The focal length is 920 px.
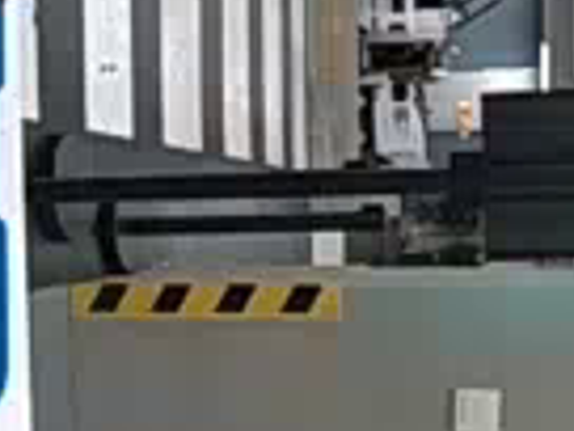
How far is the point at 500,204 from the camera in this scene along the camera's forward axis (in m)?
1.783

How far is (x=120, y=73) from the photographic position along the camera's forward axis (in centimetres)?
316.2

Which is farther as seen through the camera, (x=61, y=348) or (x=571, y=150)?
(x=61, y=348)

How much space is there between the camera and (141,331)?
8.741 feet

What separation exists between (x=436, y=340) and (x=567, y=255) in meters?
0.726

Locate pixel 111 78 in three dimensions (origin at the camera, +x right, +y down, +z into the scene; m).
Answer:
(-0.572, -0.450, 3.076)

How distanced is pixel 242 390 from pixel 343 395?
0.290m

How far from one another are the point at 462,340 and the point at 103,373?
3.409 ft

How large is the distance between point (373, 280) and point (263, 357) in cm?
38.4

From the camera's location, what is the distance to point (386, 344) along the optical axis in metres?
2.537

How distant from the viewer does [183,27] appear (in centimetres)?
384.7

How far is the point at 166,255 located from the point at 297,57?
3219mm

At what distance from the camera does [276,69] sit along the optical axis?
5.825m

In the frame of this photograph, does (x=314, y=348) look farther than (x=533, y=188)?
Yes

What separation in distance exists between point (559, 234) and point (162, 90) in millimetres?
2118

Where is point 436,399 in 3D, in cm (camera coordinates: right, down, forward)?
(41.8, 51.1, 251.2)

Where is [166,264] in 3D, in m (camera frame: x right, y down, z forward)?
(-0.457, 0.189, 3.555)

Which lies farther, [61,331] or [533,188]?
[61,331]

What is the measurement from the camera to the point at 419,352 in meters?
2.521

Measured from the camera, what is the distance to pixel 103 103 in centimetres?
299.2

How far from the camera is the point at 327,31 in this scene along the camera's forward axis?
7.740 m
